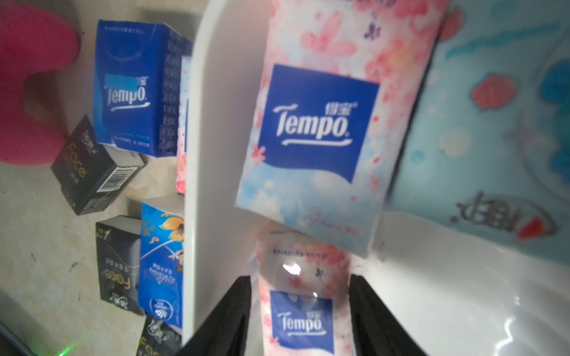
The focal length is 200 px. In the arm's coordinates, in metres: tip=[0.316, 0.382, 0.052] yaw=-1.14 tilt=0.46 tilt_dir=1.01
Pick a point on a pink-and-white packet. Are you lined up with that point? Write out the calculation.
Pink-and-white packet: pixel (303, 267)
Where the gripper would land: (294, 284)
Error right in the image ≈ 0.005 m
Error up in the image ≈ 0.009 m
Image right, in the arm's axes = (cos(yaw), sin(yaw)) = (cos(-1.14), sin(-1.14)) = (0.418, -0.909)
Image up, in the arm's axes = (-sin(yaw), cos(yaw)) = (0.909, 0.418)
Move = error right × image right + error up × image up = 0.005 × (0.418, -0.909) + 0.009 × (0.909, 0.418) = (0.010, -0.001) m
Goal = tip + move = (0.316, 0.382) + (0.010, -0.001) = (0.326, 0.381) m
Distance to move = √(0.010² + (-0.001)²) = 0.010 m
Lined up (within 0.02 m)? 0.010 < 0.02, so yes
